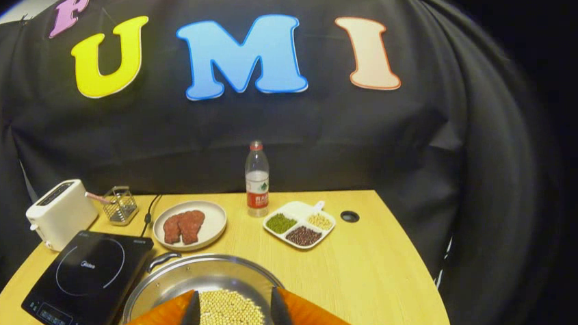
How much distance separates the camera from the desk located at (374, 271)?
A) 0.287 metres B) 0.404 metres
B)
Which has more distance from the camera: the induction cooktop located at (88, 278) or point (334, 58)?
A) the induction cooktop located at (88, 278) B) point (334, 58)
B)
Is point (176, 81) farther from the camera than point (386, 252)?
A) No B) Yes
B)
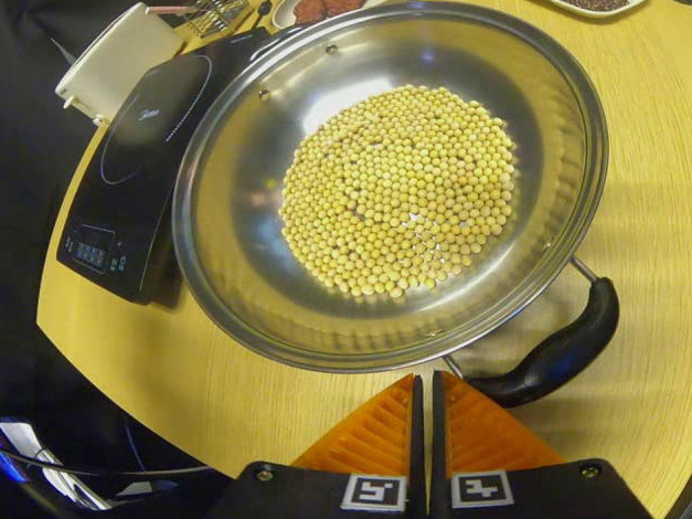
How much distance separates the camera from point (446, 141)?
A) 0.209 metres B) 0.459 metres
A)
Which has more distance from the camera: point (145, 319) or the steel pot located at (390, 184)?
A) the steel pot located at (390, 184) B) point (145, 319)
B)
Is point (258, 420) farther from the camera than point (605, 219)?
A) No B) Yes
B)
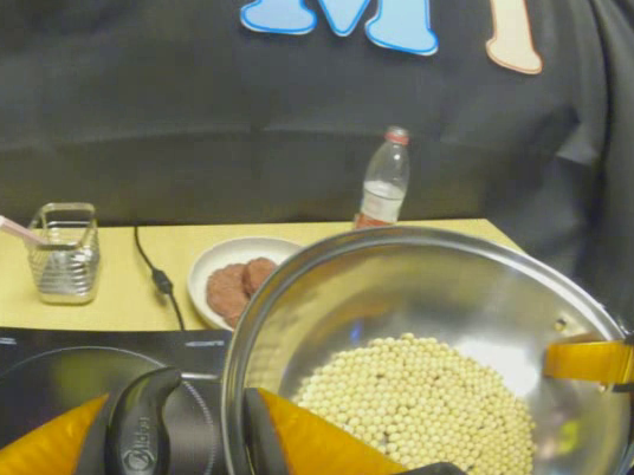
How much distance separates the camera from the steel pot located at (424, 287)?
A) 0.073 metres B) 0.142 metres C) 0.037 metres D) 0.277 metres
D)
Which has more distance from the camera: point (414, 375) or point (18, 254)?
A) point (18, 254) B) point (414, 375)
A)
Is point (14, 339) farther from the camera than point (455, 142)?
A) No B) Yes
A)
